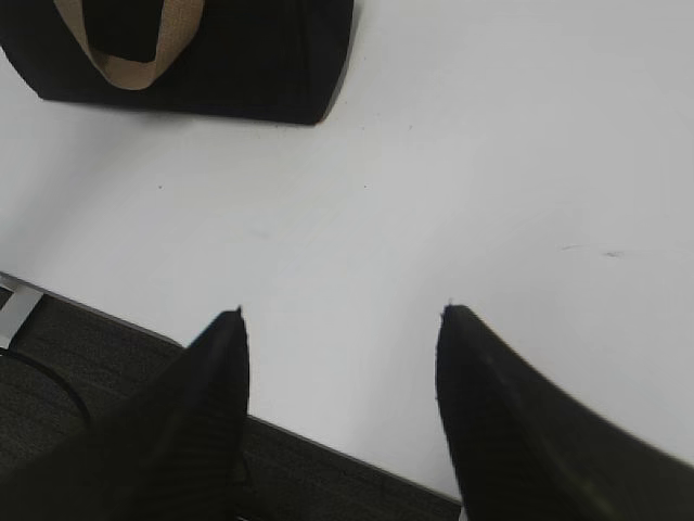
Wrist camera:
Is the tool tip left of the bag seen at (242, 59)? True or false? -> false
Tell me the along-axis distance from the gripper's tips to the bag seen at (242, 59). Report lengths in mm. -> approx. 287 millimetres
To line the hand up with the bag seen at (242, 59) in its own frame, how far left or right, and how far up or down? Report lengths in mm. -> left 64 millimetres and up 35 millimetres
